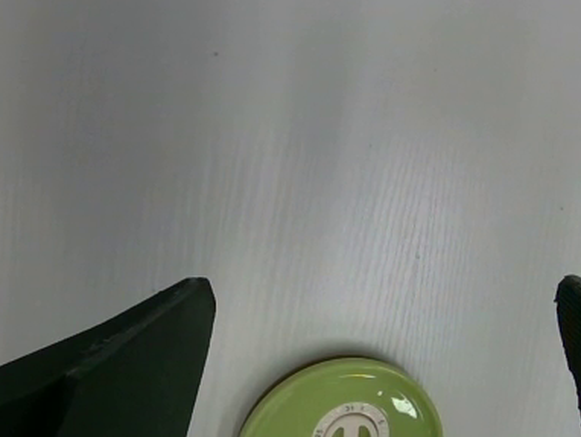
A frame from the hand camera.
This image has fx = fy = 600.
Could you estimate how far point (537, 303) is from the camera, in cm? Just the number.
33.6
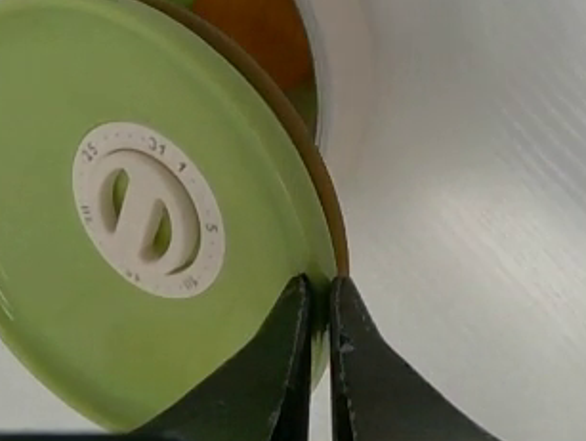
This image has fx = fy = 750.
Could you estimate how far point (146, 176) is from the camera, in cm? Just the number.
16.1
